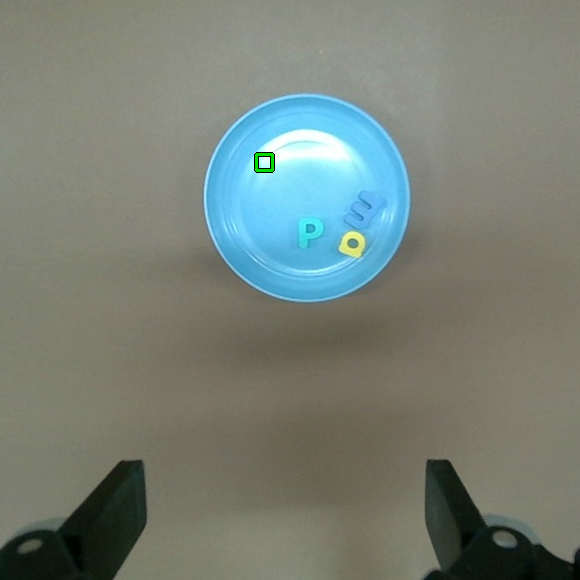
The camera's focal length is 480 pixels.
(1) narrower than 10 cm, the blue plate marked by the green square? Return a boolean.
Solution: false
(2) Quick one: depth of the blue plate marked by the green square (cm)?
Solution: 46.9 cm
